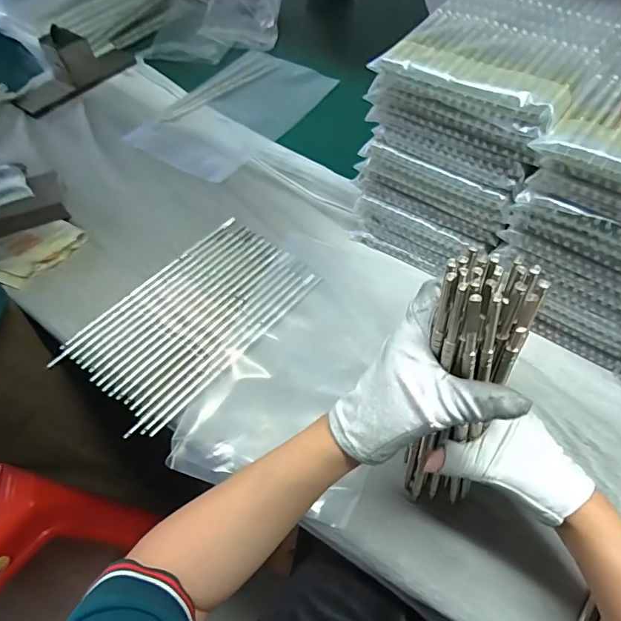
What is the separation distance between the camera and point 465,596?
0.338 m

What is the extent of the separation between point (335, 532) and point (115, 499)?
1.836ft

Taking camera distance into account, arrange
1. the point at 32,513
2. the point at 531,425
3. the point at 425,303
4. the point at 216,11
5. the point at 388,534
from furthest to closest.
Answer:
the point at 216,11 > the point at 32,513 > the point at 388,534 > the point at 531,425 > the point at 425,303

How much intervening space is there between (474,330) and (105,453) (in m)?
0.701

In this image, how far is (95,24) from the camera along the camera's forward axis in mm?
879

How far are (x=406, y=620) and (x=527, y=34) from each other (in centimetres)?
57.6

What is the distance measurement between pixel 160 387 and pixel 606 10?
2.011 feet

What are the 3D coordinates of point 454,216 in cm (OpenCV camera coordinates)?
(16.4, -10.4, 50.1)

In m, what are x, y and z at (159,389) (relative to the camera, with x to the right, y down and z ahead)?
(-0.157, 0.085, 0.479)

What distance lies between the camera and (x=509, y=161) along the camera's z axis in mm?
416

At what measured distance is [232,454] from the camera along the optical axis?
1.318 ft

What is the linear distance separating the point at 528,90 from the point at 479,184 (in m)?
0.093

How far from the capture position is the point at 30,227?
2.101ft

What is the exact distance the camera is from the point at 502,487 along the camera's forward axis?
27.7cm

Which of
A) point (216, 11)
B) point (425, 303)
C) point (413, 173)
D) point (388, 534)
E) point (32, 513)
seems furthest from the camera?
point (216, 11)

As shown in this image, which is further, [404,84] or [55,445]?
[55,445]

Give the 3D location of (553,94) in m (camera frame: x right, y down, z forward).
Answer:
(0.201, -0.177, 0.369)

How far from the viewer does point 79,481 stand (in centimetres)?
73.7

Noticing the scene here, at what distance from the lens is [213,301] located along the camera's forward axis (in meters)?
0.541

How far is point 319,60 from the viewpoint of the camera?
45.62 inches

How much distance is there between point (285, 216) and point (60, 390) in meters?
0.392

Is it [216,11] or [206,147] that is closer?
[206,147]

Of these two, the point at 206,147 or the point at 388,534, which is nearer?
the point at 388,534
